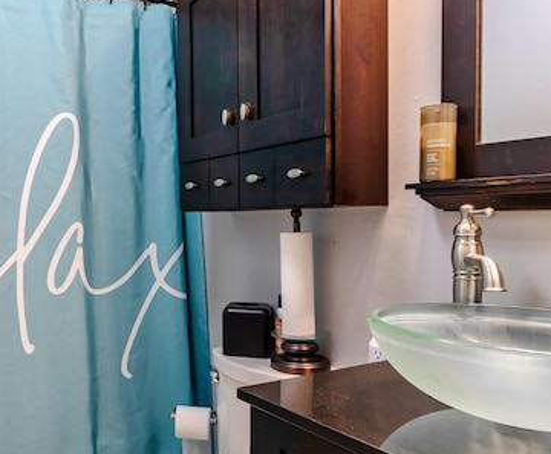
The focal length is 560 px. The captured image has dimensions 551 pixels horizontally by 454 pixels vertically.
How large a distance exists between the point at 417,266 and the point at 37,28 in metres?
1.28

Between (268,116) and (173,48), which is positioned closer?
(268,116)

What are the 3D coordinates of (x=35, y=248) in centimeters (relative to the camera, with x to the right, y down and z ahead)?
(-71, 6, 161)

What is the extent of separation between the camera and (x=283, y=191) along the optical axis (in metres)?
1.26

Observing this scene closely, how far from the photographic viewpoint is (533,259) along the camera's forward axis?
1.02m

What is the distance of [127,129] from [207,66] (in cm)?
41

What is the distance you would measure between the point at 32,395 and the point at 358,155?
118 centimetres

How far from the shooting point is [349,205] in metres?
1.19

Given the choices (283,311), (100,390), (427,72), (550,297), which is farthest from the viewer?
(100,390)

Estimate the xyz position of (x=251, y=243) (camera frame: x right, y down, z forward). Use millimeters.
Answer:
(-77, 52, 1756)

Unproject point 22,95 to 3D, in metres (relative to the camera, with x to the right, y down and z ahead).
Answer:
(-0.74, -0.39, 1.60)

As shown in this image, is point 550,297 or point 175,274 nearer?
point 550,297

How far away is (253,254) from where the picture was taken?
1751 mm

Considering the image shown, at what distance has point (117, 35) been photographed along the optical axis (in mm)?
1768

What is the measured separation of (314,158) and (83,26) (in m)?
0.99

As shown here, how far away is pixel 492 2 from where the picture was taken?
3.47 feet

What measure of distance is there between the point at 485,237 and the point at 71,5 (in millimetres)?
1367

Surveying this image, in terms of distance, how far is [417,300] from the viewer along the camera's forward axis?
1.22 metres

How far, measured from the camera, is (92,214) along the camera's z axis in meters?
1.72

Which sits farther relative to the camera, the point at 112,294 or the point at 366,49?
the point at 112,294

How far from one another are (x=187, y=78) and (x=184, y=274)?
0.65 m

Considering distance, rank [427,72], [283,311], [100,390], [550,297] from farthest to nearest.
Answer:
[100,390] → [283,311] → [427,72] → [550,297]

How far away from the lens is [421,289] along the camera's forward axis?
1.20m
